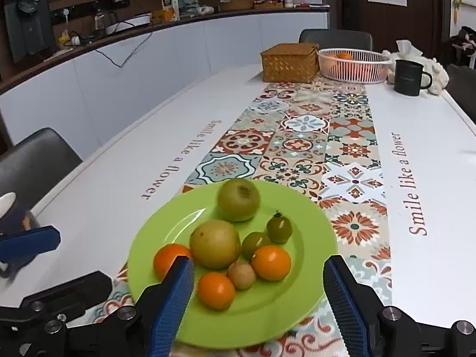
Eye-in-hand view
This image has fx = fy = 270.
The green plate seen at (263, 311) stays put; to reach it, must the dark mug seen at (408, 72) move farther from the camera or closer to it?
Closer.
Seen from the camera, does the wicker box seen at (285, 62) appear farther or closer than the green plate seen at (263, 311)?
Farther.
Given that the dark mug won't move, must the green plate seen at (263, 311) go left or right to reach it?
Right.
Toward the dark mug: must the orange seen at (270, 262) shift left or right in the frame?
Right.
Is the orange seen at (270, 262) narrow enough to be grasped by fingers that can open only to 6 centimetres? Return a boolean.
True
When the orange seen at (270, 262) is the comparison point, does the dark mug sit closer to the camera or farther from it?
Farther.
